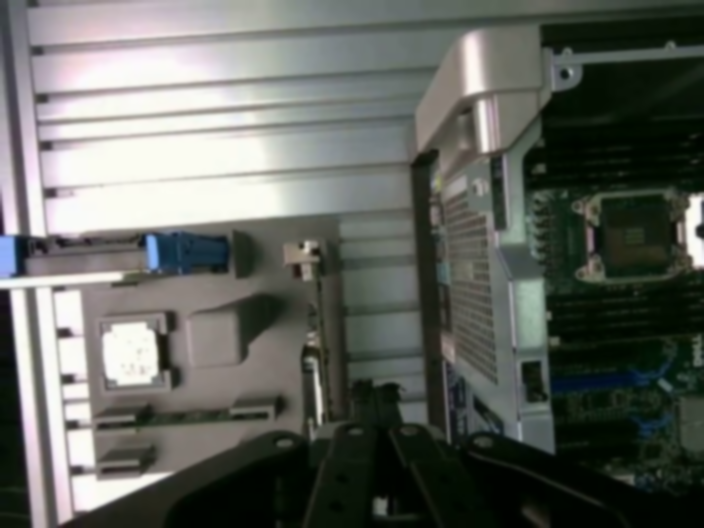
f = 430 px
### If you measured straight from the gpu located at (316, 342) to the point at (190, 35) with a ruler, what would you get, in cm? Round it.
28

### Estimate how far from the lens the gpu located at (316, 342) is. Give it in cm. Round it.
29

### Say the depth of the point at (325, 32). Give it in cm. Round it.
36

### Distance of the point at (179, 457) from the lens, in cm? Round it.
37

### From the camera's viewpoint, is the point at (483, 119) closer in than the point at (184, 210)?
Yes.

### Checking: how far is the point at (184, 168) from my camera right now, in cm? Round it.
37

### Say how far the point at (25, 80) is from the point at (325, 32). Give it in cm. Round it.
26

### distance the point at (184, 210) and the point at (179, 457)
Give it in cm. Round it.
21

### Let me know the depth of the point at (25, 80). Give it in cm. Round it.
36

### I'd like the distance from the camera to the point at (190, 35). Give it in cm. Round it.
36

